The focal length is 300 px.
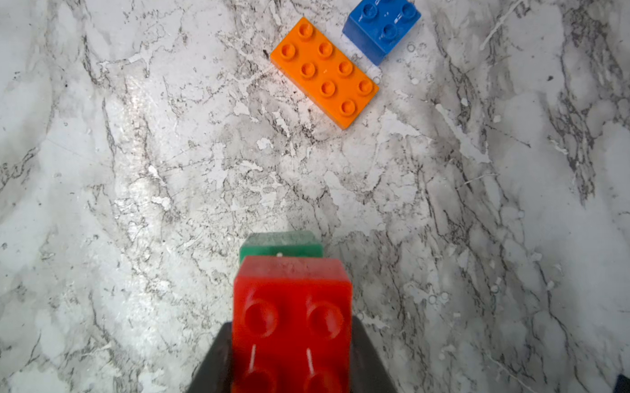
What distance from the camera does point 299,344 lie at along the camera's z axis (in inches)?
3.19

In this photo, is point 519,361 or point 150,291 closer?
point 150,291

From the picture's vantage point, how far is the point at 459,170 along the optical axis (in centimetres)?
20.6

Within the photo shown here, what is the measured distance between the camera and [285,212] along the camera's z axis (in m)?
0.191

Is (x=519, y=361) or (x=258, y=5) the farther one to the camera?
(x=519, y=361)

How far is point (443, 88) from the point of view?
0.204 metres

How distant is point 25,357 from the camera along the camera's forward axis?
0.564 ft

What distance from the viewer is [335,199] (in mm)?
196

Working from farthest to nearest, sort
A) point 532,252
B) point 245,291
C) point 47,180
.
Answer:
point 532,252
point 47,180
point 245,291

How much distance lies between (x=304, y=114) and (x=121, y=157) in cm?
11.8

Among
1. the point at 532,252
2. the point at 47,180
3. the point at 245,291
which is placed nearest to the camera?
the point at 245,291

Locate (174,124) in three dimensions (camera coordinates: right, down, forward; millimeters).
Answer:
(-90, -43, 180)

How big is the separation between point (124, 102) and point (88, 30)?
0.049 metres

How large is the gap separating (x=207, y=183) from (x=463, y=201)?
16.5 cm

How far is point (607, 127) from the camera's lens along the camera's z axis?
21.9 cm

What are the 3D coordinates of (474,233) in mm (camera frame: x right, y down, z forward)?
(102, 21, 209)

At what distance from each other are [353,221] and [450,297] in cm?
7.6

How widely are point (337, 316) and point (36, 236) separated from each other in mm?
197

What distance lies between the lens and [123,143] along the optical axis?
176 millimetres

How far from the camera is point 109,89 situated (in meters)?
0.174

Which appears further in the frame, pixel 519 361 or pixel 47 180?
pixel 519 361

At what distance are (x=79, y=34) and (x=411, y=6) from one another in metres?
0.207

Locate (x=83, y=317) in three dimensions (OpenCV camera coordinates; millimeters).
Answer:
(-141, 69, 176)
